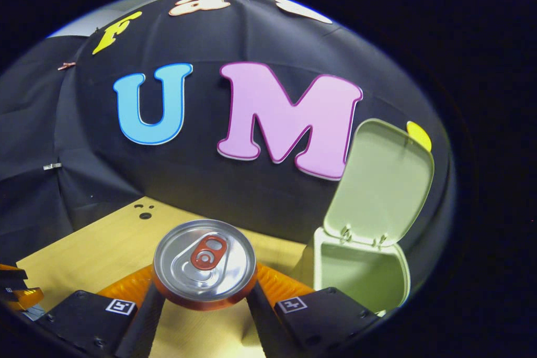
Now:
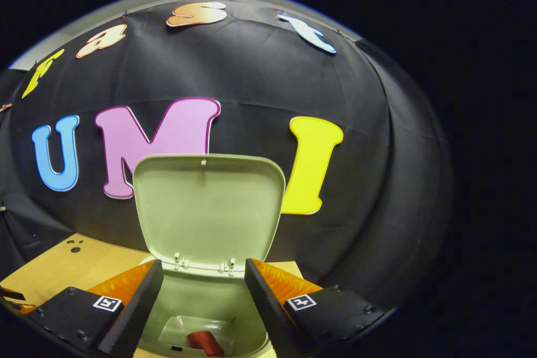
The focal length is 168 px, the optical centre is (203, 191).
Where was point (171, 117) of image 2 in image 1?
[317, 88]
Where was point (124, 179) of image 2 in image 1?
[250, 137]
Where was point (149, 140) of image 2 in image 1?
[293, 103]
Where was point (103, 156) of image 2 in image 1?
[228, 109]
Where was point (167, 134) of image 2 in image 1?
[312, 102]
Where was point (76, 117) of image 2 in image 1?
[189, 65]
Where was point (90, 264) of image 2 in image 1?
[163, 233]
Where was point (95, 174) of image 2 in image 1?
[209, 129]
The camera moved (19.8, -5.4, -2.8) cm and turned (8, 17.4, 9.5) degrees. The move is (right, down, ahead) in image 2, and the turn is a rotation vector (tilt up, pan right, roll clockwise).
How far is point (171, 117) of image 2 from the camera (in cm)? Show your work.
In image 1: (317, 88)
Lens distortion: too large to triangulate
Depth ≈ 35.0 cm
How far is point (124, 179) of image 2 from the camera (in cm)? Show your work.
In image 1: (250, 137)
Lens distortion: too large to triangulate
Depth ≈ 43.8 cm
